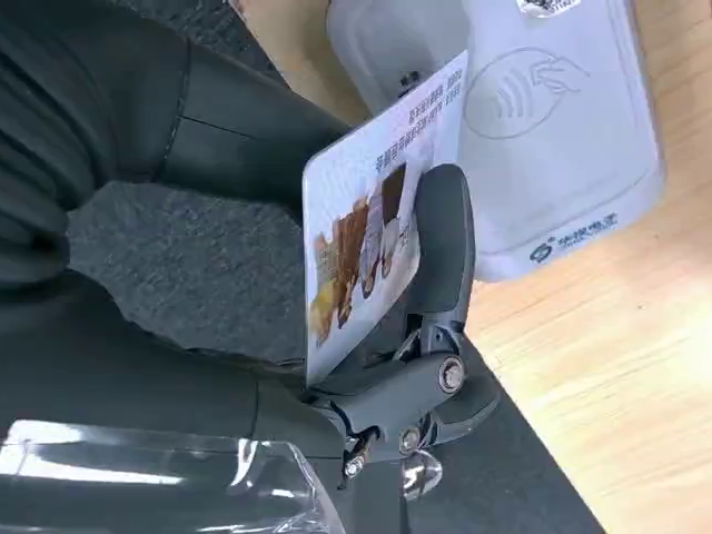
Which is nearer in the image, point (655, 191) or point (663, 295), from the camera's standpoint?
point (655, 191)

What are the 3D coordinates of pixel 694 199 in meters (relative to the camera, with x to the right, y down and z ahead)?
(0.156, -0.031, 0.207)

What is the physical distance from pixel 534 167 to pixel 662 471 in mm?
293

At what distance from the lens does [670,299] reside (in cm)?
23.9

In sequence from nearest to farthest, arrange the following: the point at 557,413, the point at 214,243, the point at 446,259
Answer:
the point at 446,259
the point at 557,413
the point at 214,243

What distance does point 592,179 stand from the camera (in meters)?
0.171

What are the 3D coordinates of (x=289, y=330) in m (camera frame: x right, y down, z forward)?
(-0.167, 0.165, 1.259)

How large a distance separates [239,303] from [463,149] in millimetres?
1092

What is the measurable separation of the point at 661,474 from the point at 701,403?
0.080 m

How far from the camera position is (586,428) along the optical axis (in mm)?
297

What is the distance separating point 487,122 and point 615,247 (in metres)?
0.108

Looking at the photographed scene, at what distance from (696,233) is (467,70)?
151 mm

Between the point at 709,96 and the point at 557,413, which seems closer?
the point at 709,96

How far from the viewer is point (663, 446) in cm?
31.2

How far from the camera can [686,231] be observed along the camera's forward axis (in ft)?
0.710

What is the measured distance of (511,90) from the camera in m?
0.154

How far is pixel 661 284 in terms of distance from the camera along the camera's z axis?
0.766 ft

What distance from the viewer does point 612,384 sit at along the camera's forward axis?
27.4 centimetres

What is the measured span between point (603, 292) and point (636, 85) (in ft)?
0.378

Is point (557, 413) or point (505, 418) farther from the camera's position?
point (505, 418)

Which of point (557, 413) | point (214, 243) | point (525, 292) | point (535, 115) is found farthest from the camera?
point (214, 243)

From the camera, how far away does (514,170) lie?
170mm

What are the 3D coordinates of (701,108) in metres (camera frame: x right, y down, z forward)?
(0.142, -0.065, 0.184)
